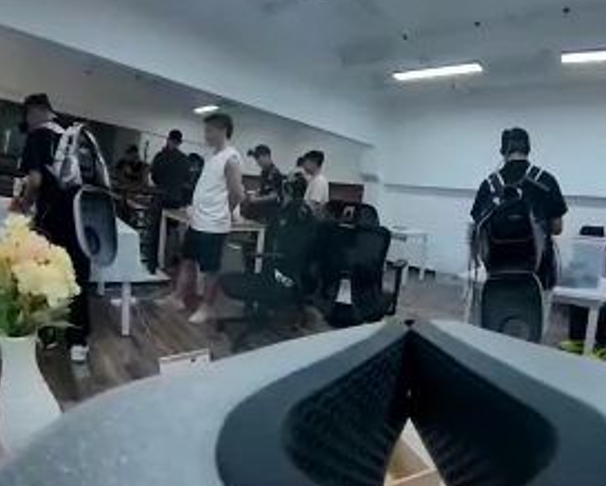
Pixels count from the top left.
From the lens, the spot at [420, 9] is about 3.0 m away.
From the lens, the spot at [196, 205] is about 2.8 m away.
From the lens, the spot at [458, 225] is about 4.6 m away.
